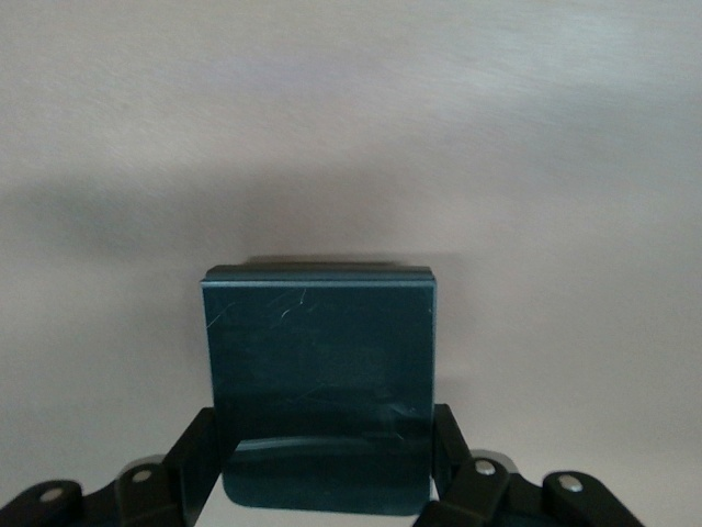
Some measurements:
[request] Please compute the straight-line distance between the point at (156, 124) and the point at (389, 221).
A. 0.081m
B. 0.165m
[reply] A. 0.081m
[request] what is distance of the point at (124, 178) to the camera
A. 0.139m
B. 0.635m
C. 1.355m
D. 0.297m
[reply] A. 0.139m
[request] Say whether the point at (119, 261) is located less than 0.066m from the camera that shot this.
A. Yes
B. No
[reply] B. No
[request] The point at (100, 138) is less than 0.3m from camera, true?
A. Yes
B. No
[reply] A. Yes
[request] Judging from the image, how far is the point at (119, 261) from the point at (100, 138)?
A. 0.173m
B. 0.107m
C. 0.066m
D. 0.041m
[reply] D. 0.041m
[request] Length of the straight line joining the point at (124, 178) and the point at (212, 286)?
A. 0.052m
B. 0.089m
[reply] A. 0.052m
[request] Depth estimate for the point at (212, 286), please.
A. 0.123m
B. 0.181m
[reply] A. 0.123m
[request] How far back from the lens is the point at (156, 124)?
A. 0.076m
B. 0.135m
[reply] B. 0.135m
